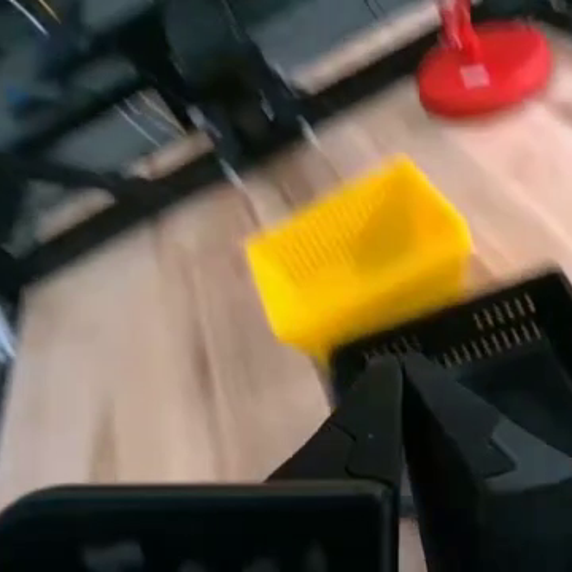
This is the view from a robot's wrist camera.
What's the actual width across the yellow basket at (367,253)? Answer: About 15.4 centimeters.
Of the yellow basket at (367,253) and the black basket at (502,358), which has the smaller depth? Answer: The black basket is nearer the lens.
